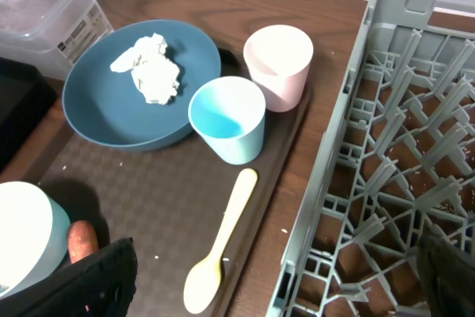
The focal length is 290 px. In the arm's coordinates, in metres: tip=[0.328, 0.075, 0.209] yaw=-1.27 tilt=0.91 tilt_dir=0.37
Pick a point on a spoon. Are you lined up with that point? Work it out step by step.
Spoon: at (204, 276)
Spot straight below the gripper: (284, 285)
Error right in the picture ≈ -0.084 m
Error up in the picture ≈ 0.012 m
Picture right, in the arm's axes = (cos(yaw), sin(yaw)) = (cos(-1.27), sin(-1.27)) = (0.296, -0.955)
Picture up, in the arm's axes = (-sin(yaw), cos(yaw)) = (0.955, 0.296)
Move = error right × picture right + error up × picture up = -0.084 × (0.296, -0.955) + 0.012 × (0.955, 0.296) = (-0.013, 0.084) m
Target = tip + move = (0.328, 0.075) + (-0.013, 0.084) = (0.315, 0.159) m
Length of the move = √((-0.013)² + 0.084²) = 0.085 m
Lined up (within 0.02 m)? 0.085 ≥ 0.02, so no
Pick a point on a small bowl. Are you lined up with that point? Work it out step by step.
Small bowl: at (126, 123)
Spot straight below the gripper: (284, 285)
Error right in the picture ≈ -0.212 m
Error up in the picture ≈ 0.200 m
Picture right, in the arm's axes = (cos(yaw), sin(yaw)) = (cos(-1.27), sin(-1.27)) = (0.296, -0.955)
Picture up, in the arm's axes = (-sin(yaw), cos(yaw)) = (0.955, 0.296)
Move = error right × picture right + error up × picture up = -0.212 × (0.296, -0.955) + 0.200 × (0.955, 0.296) = (0.128, 0.262) m
Target = tip + move = (0.328, 0.075) + (0.128, 0.262) = (0.456, 0.337) m
Length of the move = √(0.128² + 0.262²) = 0.292 m
Lined up (within 0.02 m)? 0.292 ≥ 0.02, so no
